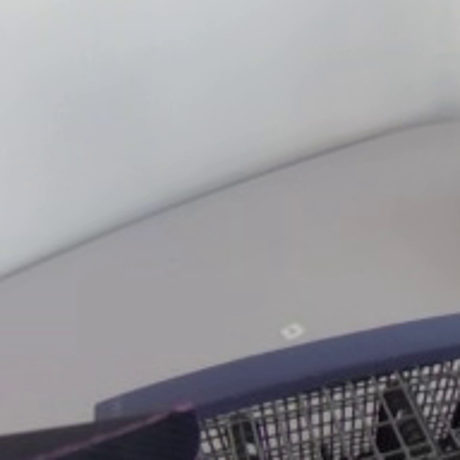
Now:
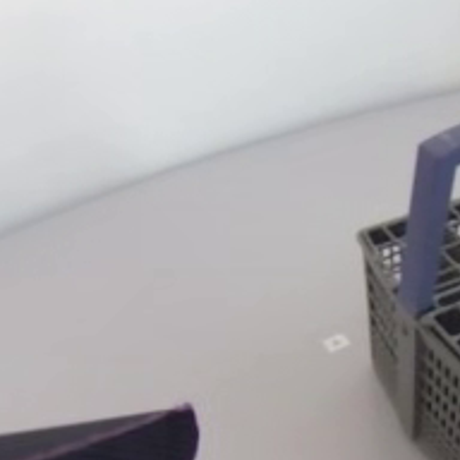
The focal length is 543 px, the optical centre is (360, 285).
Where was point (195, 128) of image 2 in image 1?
[4, 237]
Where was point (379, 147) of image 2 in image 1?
[203, 251]
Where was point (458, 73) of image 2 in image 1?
[303, 139]
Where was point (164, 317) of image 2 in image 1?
out of view
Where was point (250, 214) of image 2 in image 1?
[56, 356]
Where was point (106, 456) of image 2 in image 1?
on the gripper
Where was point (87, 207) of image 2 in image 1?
out of view
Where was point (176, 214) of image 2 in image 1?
out of view
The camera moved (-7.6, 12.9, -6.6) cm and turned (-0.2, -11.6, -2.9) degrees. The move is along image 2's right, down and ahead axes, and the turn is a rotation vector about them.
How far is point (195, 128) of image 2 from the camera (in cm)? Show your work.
Same point in image 1: (4, 237)
Lens distortion: too large to triangulate
Depth by eye ≈ 66.0 cm
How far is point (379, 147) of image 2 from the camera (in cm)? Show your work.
Same point in image 1: (203, 251)
Lens distortion: too large to triangulate
Depth by eye ≈ 67.2 cm
